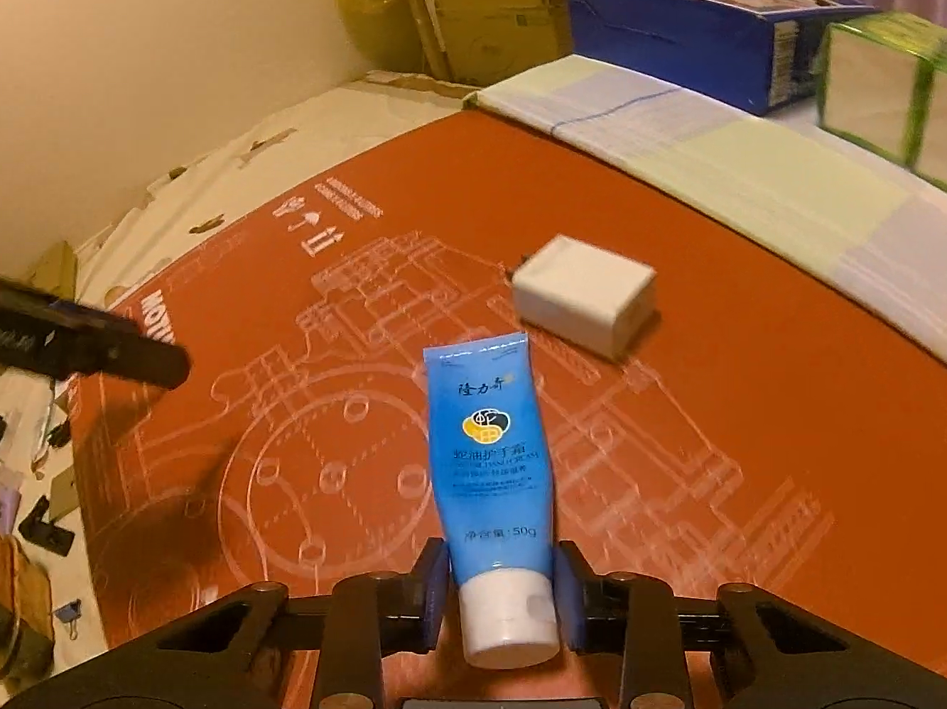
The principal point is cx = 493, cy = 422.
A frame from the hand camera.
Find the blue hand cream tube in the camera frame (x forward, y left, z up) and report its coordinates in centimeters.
(15.3, 0.2, -1.6)
